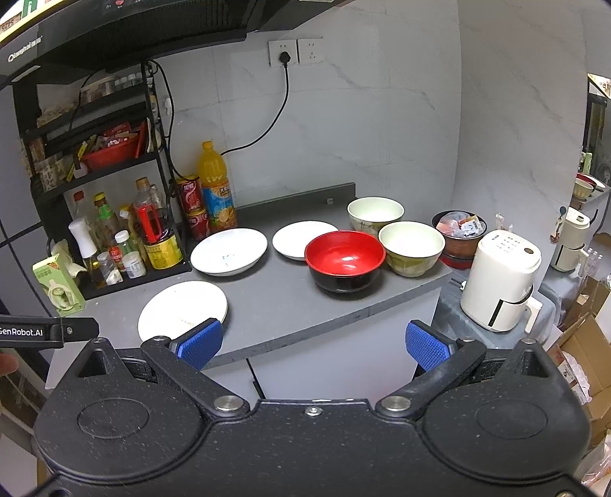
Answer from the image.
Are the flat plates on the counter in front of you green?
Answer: No, the flat plates on the counter are white.
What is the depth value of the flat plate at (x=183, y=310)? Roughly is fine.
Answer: 54 centimetres
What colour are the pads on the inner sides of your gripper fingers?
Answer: The pads on my gripper fingers are blue.
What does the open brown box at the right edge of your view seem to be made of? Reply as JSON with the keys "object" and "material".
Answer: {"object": "open brown box", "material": "cardboard"}
